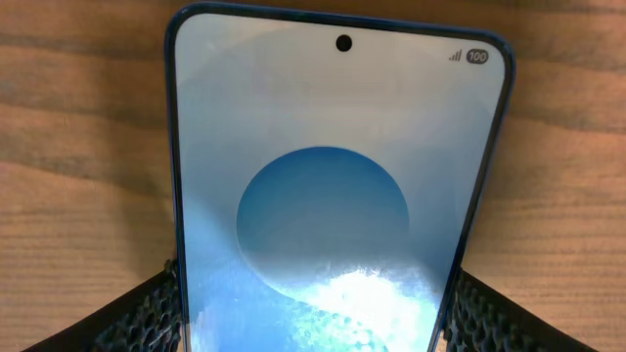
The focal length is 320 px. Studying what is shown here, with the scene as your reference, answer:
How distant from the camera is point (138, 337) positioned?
79 millimetres

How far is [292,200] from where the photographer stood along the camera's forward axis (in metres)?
0.084

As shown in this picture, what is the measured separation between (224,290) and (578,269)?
10.7 centimetres

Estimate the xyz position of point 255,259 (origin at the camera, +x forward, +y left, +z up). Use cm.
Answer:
(9.0, 1.7, -2.4)

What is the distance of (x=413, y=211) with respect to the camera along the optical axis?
0.085 metres

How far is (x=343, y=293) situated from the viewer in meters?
0.093

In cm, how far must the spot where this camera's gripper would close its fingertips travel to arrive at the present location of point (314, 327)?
1.3

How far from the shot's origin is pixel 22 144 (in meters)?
0.082

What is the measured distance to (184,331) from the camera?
9.8 cm

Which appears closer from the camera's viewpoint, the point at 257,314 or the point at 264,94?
the point at 264,94

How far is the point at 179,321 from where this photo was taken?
0.097 meters

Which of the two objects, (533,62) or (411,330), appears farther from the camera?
(411,330)

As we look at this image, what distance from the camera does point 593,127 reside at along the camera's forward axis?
8.1cm

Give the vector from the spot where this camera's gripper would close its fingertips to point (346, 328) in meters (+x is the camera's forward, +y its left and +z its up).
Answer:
(0.002, -0.010, -0.013)

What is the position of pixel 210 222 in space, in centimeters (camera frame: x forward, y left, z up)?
(8.7, 2.9, -1.3)

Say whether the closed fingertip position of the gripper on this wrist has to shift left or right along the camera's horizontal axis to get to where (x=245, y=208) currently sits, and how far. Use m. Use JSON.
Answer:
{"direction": "left", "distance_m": 0.018}

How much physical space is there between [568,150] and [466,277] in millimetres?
43

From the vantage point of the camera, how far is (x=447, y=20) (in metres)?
0.073

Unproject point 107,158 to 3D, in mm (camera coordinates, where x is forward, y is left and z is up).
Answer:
(84, 55, 5)

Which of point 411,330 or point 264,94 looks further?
point 411,330

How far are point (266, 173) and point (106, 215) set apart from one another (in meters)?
0.049

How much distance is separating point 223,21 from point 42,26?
4.3cm

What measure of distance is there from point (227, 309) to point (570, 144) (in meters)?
0.107

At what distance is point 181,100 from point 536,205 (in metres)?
0.099
